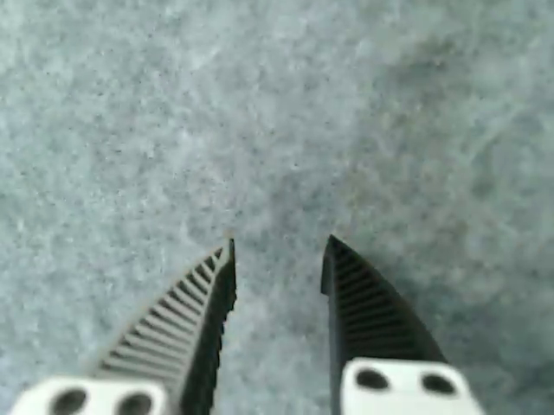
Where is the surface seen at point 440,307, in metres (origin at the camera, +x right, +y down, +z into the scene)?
(0.055, 0.032, 0.130)

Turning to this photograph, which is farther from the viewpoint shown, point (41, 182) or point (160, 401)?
point (41, 182)

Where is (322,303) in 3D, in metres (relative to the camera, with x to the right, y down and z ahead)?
(0.016, 0.032, 0.135)

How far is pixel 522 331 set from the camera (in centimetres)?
12.8

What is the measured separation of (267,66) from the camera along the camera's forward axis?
0.13m

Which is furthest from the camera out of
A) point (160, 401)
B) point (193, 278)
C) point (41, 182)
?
point (41, 182)

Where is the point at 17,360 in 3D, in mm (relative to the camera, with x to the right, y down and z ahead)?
(-102, 60, 155)

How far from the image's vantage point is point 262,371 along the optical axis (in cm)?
13.9

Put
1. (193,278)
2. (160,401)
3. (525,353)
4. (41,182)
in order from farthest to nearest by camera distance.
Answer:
(41,182) > (525,353) > (193,278) > (160,401)

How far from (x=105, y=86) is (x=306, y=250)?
0.304 ft

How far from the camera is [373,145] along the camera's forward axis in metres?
0.13

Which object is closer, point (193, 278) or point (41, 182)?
point (193, 278)

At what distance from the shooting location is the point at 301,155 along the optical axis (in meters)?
0.13

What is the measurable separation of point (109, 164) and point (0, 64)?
0.190 ft

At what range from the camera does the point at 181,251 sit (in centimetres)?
14.2

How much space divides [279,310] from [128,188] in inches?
2.77

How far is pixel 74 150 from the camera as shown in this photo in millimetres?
145

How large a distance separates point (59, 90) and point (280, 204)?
9.2 cm

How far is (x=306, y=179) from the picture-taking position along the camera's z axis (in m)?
0.13

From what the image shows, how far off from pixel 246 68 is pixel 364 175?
0.178 feet

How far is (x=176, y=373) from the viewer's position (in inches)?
3.09

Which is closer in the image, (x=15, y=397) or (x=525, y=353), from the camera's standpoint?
(x=525, y=353)

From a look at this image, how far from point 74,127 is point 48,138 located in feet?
0.04
